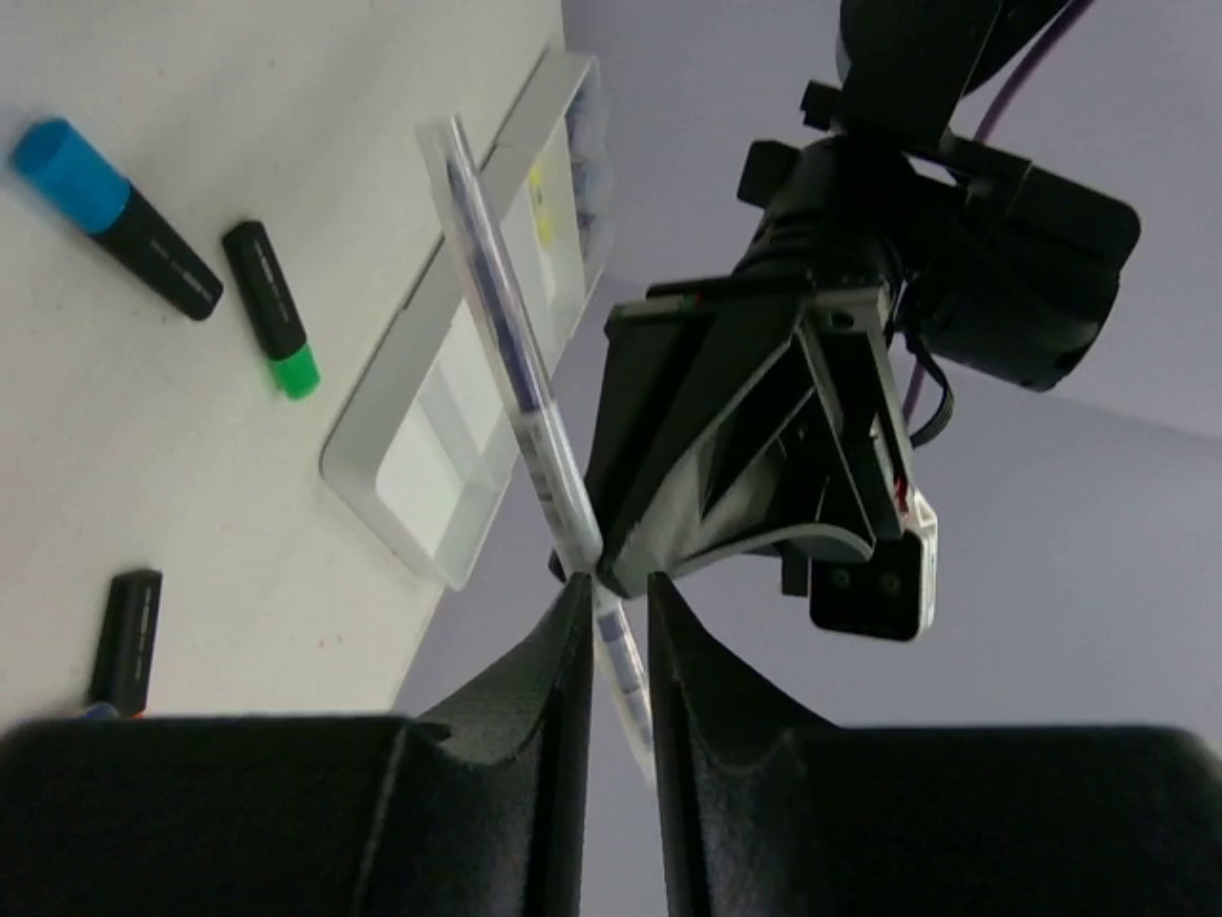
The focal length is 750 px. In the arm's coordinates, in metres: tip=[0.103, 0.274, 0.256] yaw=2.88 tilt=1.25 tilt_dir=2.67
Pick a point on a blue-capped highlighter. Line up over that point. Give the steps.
Blue-capped highlighter: pixel (58, 161)
Spot straight below the gripper: (572, 545)
Offset right in the image ~ 0.091 m, after correcting for the viewing angle (in raw pixels, the point is left of the landing spot)
Offset up in the image ~ -0.036 m, after correcting for the viewing angle (in raw pixels, the point is above the landing spot)
Image right, in the arm's axes = (cos(yaw), sin(yaw)) = (cos(2.88), sin(2.88)) = (-0.966, 0.259)
Image up, in the arm's axes = (-sin(yaw), cos(yaw)) = (-0.259, -0.966)
Move = offset right * image right + offset up * image up = 0.091 * (-0.966, 0.259) + (-0.036) * (-0.259, -0.966) = (-0.079, 0.058) m
New position = tip + move = (0.103, 0.274) + (-0.079, 0.058) = (0.024, 0.332) m
Distance to move = sqrt((-0.079)**2 + 0.058**2) = 0.098 m
Already lined up (within 0.02 m)? 0.098 >= 0.02, so no
